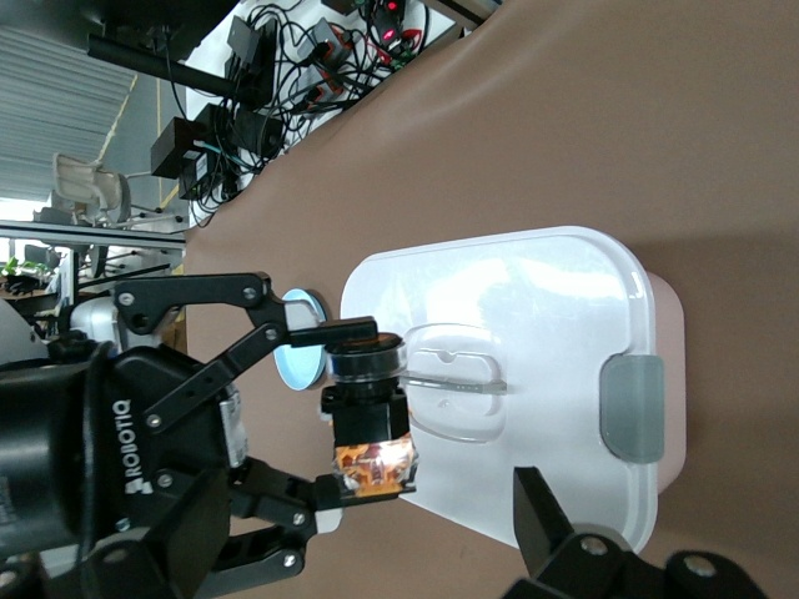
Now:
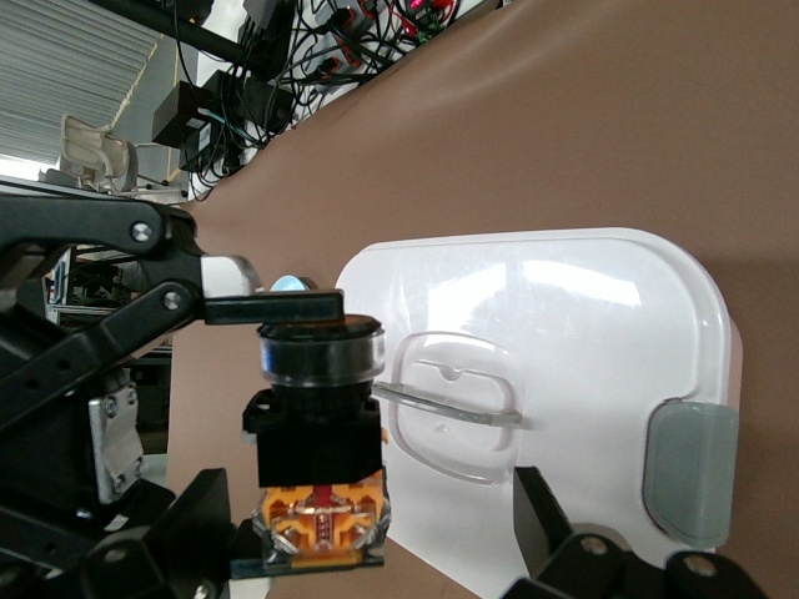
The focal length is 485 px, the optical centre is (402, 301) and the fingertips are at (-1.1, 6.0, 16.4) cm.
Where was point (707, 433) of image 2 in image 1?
[641, 378]
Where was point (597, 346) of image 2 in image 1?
[557, 321]
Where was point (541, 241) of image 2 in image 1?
[507, 242]
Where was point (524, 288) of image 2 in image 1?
[499, 281]
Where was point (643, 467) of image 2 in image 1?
[599, 410]
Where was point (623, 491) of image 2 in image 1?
[587, 431]
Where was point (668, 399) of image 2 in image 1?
[612, 356]
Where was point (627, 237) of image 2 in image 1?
[572, 233]
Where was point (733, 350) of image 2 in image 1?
[658, 312]
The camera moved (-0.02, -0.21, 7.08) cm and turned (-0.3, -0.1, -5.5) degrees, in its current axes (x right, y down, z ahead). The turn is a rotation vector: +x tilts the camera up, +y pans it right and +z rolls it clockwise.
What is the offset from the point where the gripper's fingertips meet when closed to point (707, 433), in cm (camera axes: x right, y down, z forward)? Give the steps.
Match in image 1: (641, 378)
Lens distortion: small
Corrected for the turn = (641, 378) rotated by (0.3, 0.1, 5.5) degrees = (633, 398)
Disparity in x = 633 - 707 = -74 px
Pixels from centre = 633 - 402 = 231 px
Depth = (focal length * move right - pixels from centre * move ahead) / disparity = (485 * (-0.02) - 231 * 7.08) / (-74) = (-9.7 - 1635.48) / (-74) = -1645.18 / (-74) = 22.2 cm
Right of the camera: about 14.1 cm
Down from the camera: about 6.2 cm
Offset = (right, down, depth) - fingertips = (14.1, 6.2, 22.2) - (-1.1, 6.0, 16.4) = (15.2, 0.2, 5.8) cm
Between the fingers? no
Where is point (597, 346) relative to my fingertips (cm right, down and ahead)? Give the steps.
Match in image 1: (557, 321)
Lens distortion: small
Corrected for the turn = (557, 321) rotated by (0.3, 0.1, 5.5) degrees = (555, 333)
Disparity in x = 555 - 597 = -42 px
Pixels from centre = 555 - 402 = 153 px
Depth = (focal length * move right - pixels from centre * move ahead) / disparity = (485 * (-0.02) - 153 * 7.08) / (-42) = (-9.7 - 1083.24) / (-42) = -1092.94 / (-42) = 26.0 cm
Right of the camera = (x - centre x) * depth / focal length = (597 - 402) * 26.0 / 485 = 10.5 cm
Down from the camera = (y - centre y) * depth / focal length = (346 - 301) * 26.0 / 485 = 2.4 cm
Offset = (right, down, depth) - fingertips = (10.5, 2.4, 26.0) - (-1.1, 6.0, 16.4) = (11.6, -3.6, 9.6) cm
Between the fingers? no
